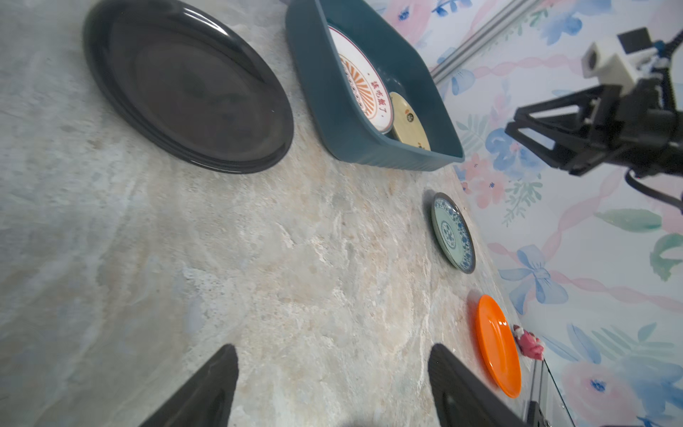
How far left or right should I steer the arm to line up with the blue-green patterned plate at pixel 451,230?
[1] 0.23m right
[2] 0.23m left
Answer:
1
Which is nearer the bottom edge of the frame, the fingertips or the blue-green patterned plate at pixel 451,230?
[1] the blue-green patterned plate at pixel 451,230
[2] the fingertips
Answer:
2
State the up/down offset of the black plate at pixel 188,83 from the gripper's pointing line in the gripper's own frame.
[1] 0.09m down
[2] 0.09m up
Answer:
2
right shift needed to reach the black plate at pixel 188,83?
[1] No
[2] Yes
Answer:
1
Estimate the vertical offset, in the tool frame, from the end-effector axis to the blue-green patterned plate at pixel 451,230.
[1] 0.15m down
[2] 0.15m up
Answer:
1
